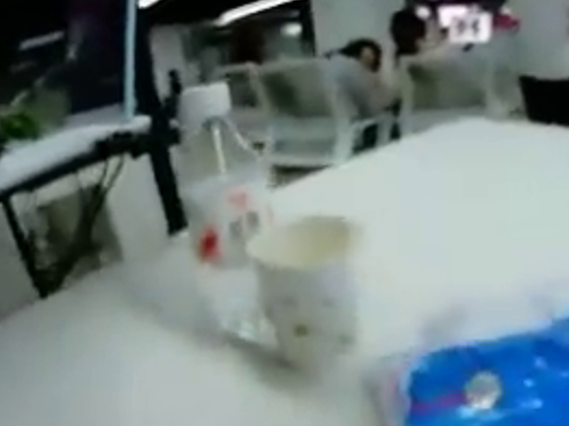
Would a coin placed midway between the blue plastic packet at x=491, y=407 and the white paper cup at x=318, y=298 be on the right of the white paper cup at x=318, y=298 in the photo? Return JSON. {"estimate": "yes"}
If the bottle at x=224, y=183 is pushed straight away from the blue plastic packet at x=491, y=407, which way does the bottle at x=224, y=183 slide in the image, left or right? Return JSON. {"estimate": "left"}
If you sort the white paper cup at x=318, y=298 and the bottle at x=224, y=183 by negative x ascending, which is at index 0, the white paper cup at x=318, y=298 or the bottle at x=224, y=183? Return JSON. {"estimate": "the white paper cup"}
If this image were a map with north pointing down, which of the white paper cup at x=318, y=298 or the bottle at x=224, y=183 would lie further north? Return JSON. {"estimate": "the white paper cup"}
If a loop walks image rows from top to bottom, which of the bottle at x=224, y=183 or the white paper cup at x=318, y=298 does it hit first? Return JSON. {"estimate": "the bottle"}
